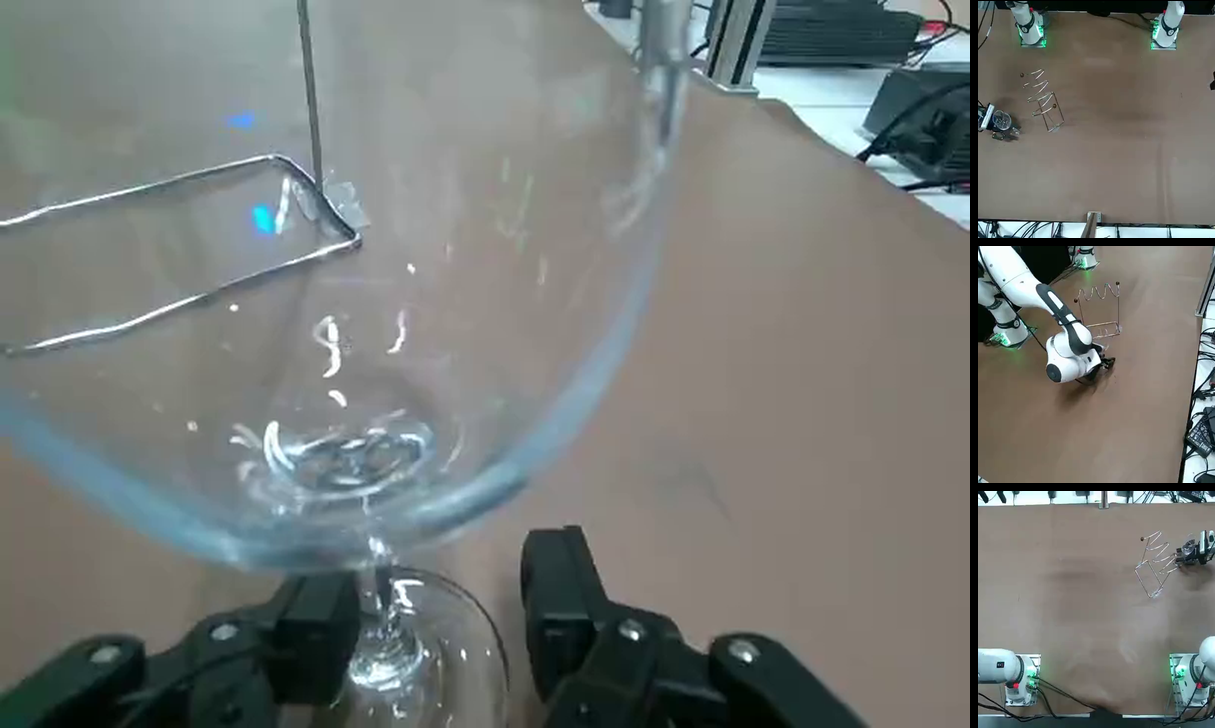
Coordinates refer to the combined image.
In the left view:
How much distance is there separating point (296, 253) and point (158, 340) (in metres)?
0.08

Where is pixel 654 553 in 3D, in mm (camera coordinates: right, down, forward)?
(56, 62, 198)

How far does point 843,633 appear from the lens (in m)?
0.18

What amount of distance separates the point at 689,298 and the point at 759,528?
146 millimetres

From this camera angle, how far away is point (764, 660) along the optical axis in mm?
93

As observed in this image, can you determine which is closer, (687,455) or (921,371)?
(687,455)

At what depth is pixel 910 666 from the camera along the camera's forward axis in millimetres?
174

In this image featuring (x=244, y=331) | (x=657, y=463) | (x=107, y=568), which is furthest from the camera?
(x=244, y=331)

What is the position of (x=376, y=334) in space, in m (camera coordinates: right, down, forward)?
(-0.052, -0.016, 0.269)

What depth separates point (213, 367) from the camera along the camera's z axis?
0.25 meters

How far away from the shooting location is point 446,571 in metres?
0.19

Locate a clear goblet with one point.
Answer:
(379, 304)

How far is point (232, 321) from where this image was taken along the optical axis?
267mm

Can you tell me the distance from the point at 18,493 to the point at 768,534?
0.860 ft

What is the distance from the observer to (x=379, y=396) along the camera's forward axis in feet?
0.81

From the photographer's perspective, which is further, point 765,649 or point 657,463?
point 657,463

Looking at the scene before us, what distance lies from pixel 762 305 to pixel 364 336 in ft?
0.69

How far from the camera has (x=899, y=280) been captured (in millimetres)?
344
